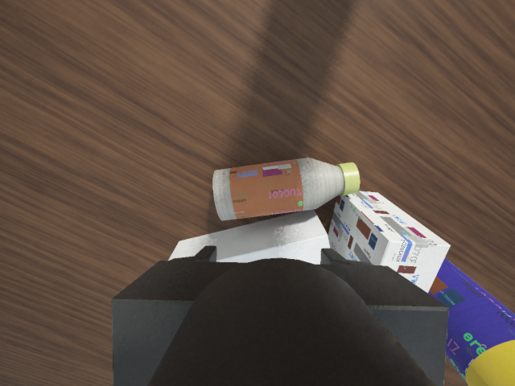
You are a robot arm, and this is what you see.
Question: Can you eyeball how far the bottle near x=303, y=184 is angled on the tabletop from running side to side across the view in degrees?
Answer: 8

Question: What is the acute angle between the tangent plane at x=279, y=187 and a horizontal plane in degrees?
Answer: 20

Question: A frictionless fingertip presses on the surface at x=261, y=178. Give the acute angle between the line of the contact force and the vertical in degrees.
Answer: 45

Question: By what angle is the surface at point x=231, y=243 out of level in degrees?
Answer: 90

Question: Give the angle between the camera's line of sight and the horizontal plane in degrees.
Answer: 69

